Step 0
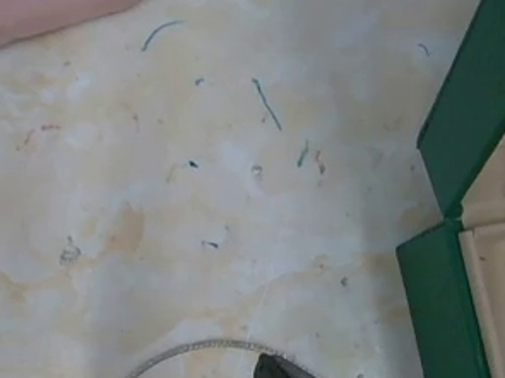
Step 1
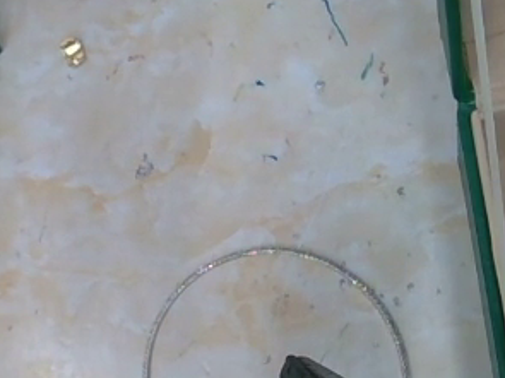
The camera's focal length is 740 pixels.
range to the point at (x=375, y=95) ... 0.320 m
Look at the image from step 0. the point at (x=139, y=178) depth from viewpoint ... 0.306 m
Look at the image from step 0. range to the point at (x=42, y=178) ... 0.302 m
